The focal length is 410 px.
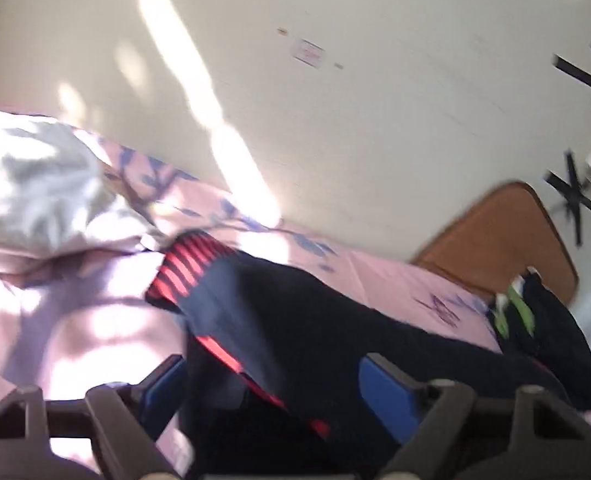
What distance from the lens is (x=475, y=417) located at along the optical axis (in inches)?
3.07

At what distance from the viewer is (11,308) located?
0.689 ft

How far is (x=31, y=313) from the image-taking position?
21.7 centimetres

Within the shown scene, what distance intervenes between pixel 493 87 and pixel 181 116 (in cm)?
41.1

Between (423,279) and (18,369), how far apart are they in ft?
1.692

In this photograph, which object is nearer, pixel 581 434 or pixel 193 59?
pixel 581 434

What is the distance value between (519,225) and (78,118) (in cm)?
65.1

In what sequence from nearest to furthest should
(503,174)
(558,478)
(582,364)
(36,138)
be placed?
(558,478), (36,138), (582,364), (503,174)

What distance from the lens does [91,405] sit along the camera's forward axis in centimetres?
7.9

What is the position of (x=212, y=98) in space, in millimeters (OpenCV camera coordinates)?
(-97, -169, 457)

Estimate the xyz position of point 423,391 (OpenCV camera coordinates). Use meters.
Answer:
(0.035, 0.040, 0.101)

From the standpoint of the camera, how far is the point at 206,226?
43.0 cm

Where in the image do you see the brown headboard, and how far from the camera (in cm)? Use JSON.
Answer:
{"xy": [505, 231], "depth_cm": 57.7}

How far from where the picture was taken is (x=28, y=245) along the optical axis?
23.2 cm

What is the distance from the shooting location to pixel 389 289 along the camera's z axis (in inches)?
20.08

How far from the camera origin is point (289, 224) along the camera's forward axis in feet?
1.775

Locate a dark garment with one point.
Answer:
(325,329)

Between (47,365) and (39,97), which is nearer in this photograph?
(47,365)

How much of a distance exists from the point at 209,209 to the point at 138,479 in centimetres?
42.5
